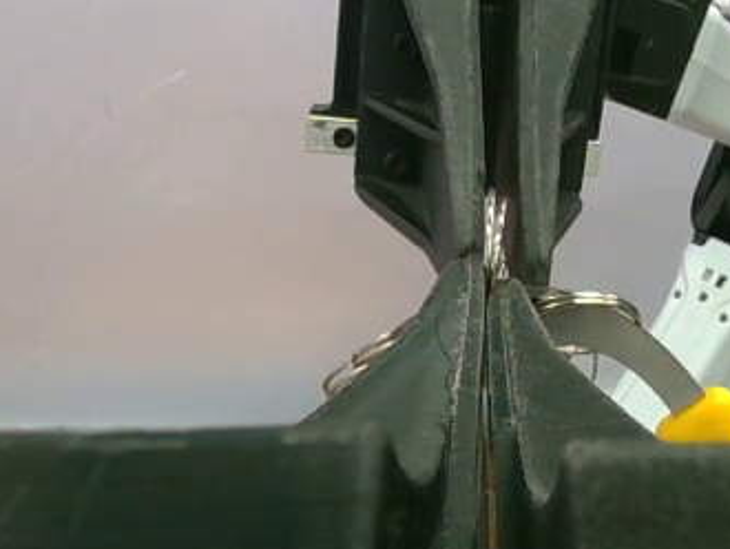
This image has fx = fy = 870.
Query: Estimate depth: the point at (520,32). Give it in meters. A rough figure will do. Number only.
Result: 0.17
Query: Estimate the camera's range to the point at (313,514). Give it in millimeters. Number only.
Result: 35
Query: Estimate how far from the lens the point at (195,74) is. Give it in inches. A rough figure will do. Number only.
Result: 29
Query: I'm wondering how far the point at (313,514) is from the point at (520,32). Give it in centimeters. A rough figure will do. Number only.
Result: 15
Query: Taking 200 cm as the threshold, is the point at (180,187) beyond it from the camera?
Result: Nope
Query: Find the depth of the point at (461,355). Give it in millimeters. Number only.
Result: 103
